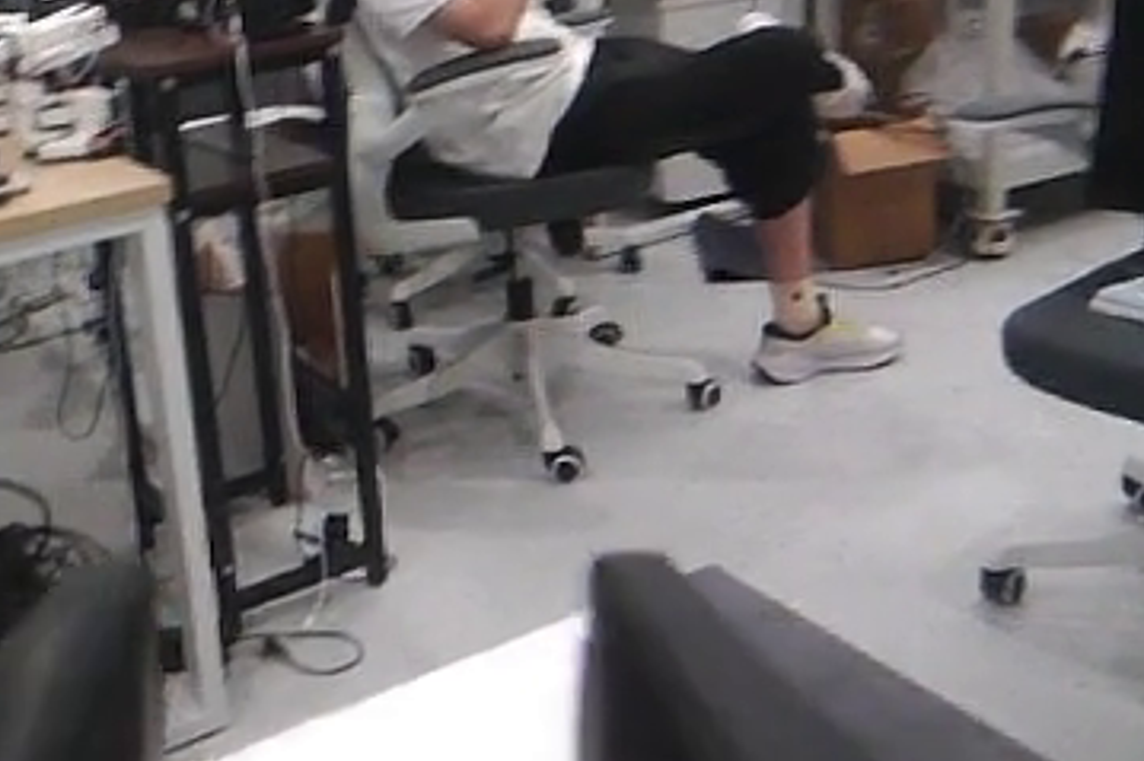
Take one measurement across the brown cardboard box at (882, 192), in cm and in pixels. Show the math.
Real span ≈ 30.4 cm
Edges: (882, 122), (882, 262)
Apparent span = 262 - 122 = 140 px
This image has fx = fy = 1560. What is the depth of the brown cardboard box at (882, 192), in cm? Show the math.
Depth = focal length × real span / apparent span = 1560 × 30.4 / 140 = 338.7 cm
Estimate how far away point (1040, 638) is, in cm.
206.0
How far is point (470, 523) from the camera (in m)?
2.52
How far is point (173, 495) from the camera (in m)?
2.02
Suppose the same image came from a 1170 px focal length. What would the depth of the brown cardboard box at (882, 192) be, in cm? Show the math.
Depth = focal length × real span / apparent span = 1170 × 30.4 / 140 = 254.1 cm
